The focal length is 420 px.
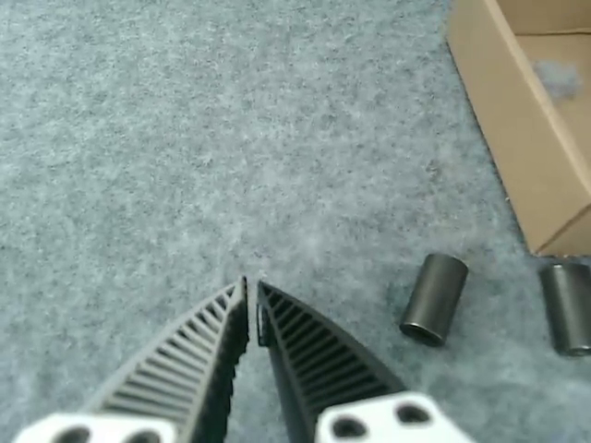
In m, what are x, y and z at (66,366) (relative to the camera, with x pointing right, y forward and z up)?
(-0.094, 0.179, -0.062)

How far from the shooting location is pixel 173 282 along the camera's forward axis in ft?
0.642

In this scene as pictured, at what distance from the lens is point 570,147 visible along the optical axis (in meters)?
0.167

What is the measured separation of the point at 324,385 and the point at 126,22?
10.61 inches

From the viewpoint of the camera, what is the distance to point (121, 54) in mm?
261

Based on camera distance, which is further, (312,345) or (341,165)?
(341,165)

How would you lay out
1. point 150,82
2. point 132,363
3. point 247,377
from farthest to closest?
point 150,82 → point 247,377 → point 132,363

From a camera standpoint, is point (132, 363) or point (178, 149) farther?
point (178, 149)

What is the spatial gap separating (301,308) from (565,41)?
0.268 metres

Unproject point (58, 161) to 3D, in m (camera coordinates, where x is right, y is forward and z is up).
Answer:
(-0.123, 0.225, 0.032)

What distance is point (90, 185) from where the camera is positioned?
21.8 centimetres

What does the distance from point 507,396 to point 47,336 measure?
0.646ft

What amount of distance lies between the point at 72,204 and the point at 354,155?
0.486 feet

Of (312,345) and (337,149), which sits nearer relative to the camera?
(312,345)

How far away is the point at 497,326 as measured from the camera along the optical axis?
18.2 cm

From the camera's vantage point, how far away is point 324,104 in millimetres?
242

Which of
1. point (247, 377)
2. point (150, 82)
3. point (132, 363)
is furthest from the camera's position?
point (150, 82)

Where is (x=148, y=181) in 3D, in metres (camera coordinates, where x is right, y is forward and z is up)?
(-0.073, 0.220, 0.021)

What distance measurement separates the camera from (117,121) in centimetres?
23.8

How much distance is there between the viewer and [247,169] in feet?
0.731

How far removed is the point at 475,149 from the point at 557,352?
4.21 inches

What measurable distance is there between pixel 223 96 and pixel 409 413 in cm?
20.8

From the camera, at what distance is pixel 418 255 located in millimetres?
197
